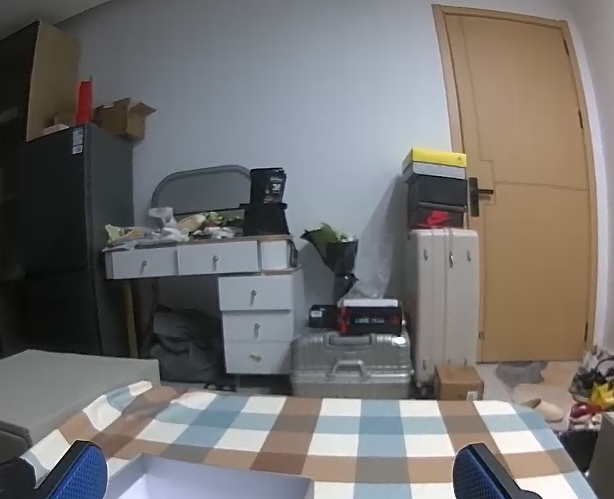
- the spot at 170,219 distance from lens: 6.6 feet
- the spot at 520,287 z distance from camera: 7.0 feet
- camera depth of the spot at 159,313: 6.9 feet
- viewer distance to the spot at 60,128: 6.5 feet
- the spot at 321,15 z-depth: 7.3 feet
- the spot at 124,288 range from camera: 6.9 feet
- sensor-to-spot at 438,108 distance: 7.1 feet
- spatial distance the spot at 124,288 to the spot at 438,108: 6.5 feet
